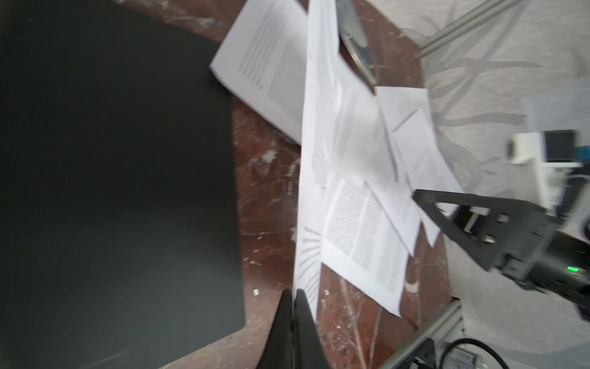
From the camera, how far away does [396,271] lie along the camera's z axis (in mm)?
430

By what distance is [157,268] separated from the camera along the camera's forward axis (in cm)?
19.0

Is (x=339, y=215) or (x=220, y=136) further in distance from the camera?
(x=339, y=215)

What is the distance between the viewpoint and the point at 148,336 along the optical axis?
0.18 metres

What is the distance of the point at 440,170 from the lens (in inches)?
25.10

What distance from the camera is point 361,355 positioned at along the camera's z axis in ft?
1.11

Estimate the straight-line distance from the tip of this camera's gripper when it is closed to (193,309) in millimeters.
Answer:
160

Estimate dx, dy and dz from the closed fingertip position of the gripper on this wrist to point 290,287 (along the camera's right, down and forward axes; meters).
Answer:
(-0.004, 0.078, 0.180)

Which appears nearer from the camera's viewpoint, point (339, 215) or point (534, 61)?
point (339, 215)

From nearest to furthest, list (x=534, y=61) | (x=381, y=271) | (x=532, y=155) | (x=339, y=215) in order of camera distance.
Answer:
(x=532, y=155)
(x=339, y=215)
(x=381, y=271)
(x=534, y=61)

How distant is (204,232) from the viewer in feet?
0.72

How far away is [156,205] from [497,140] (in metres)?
0.76

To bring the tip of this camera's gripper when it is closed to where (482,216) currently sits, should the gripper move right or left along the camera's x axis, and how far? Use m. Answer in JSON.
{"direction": "right", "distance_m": 0.189}

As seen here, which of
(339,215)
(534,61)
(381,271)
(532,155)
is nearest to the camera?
(532,155)

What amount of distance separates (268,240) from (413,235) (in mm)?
393

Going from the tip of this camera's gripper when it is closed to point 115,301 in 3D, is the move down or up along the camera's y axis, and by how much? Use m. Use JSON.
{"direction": "down", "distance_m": 0.040}

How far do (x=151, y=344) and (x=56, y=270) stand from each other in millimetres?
92

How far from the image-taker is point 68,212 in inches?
6.34

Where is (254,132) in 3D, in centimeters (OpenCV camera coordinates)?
(-5.1, -6.3, 26.9)

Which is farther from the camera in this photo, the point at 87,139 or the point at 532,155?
the point at 532,155

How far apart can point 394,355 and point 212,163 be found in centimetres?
45.8

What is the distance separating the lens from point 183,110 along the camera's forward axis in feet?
0.72

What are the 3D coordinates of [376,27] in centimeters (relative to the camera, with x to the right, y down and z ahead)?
(20.4, -35.9, 50.9)

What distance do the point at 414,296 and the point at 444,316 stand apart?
0.16m

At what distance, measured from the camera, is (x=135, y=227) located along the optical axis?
185 millimetres

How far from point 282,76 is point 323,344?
36.9cm

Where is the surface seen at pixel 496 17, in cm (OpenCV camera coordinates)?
(53.7, -41.0, 54.5)
